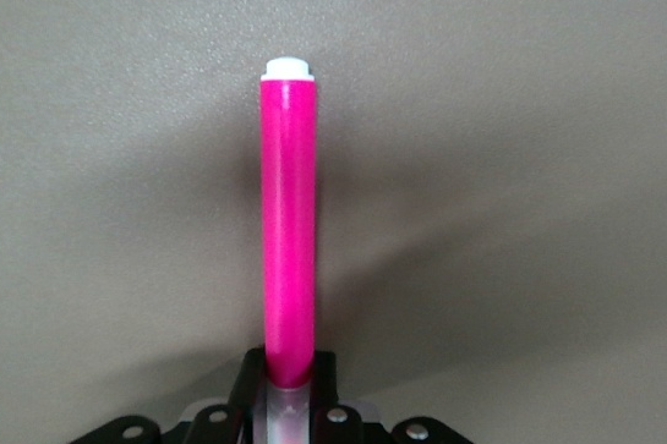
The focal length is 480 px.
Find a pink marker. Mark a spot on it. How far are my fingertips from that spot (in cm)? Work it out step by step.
Where the fingertips would meet: pixel (288, 381), depth ≈ 16.4 cm
Pink marker: pixel (288, 89), depth ≈ 12.1 cm
Forward = object depth - fingertip depth = 12.1 - 16.4 = -4.3 cm
Right of the fingertips ≈ 0.3 cm
Down from the fingertips ≈ -9.1 cm
Distance = √(forward² + right² + down²) = √((-4.3)² + 0.3² + (-9.1)²) = 10.1 cm
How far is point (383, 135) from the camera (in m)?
0.136
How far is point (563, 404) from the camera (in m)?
0.155
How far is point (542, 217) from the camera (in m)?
0.142
